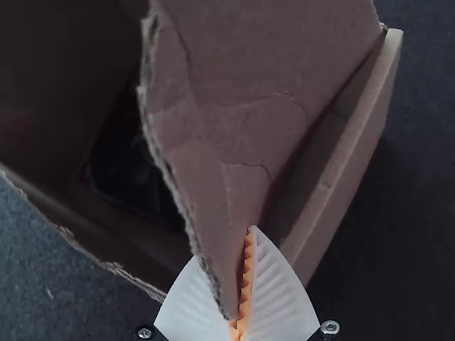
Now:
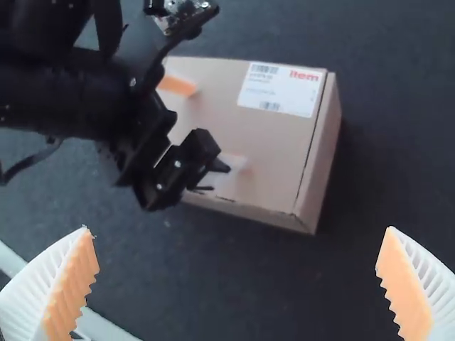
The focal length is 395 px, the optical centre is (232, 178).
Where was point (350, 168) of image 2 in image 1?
[383, 213]
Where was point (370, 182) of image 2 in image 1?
[418, 242]
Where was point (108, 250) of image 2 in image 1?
out of view
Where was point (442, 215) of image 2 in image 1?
out of view
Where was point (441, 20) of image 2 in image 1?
out of view
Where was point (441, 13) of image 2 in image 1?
out of view
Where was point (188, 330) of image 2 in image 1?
out of view
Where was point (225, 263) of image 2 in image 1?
out of view
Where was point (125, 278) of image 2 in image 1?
out of view
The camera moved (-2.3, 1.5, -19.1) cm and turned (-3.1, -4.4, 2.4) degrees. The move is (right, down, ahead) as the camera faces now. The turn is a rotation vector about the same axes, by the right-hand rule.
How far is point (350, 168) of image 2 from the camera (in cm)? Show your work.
Match in image 1: (383, 213)
Lens distortion: too large to triangulate
Depth by eye ≈ 37.7 cm
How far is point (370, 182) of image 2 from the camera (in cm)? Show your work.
Match in image 1: (418, 242)
Lens distortion: too large to triangulate
Depth by eye ≈ 36.5 cm
